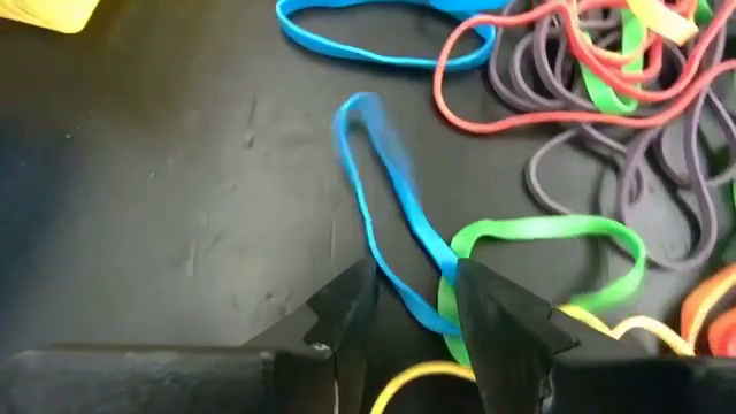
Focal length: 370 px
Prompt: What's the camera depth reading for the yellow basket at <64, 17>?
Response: 113 millimeters

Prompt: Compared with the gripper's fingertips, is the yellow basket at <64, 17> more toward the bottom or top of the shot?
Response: top

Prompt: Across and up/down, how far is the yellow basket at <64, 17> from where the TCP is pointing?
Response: left 104 millimeters; up 72 millimeters

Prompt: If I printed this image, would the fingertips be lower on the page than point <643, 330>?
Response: no

